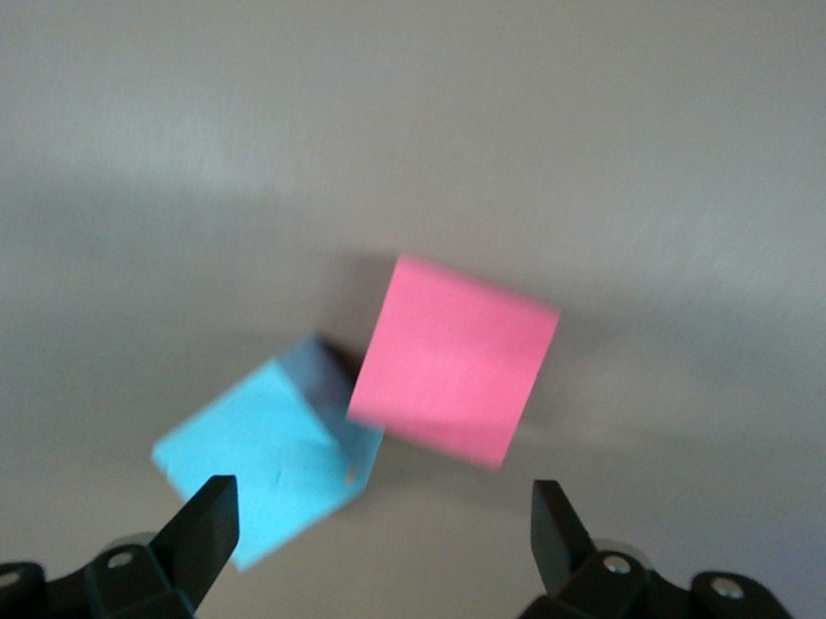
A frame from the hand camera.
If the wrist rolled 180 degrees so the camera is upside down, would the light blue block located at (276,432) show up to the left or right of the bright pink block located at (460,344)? Right
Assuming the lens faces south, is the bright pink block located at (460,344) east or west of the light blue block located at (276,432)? West
